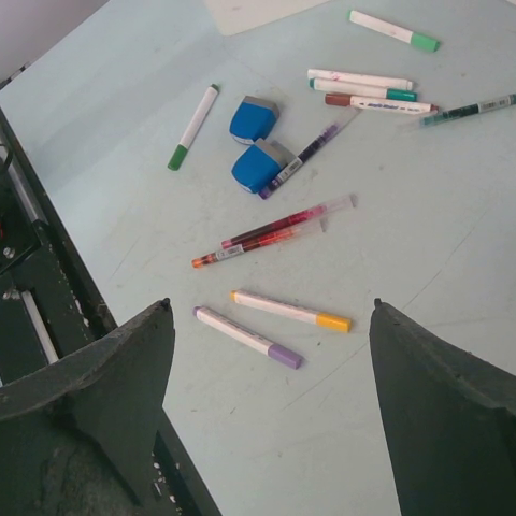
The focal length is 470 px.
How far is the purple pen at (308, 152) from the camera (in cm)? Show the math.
True size: about 14.2 cm
Edge pixels: (262, 197), (354, 109)
Size in pixels = sqrt((354 - 262)^2 + (197 - 109)^2) = 127 px
Distance from the camera = focal length * true size / size in pixels = 470 * 14.2 / 127 = 52.6 cm
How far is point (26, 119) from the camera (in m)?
0.683
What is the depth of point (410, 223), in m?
0.444
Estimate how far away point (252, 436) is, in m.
0.415
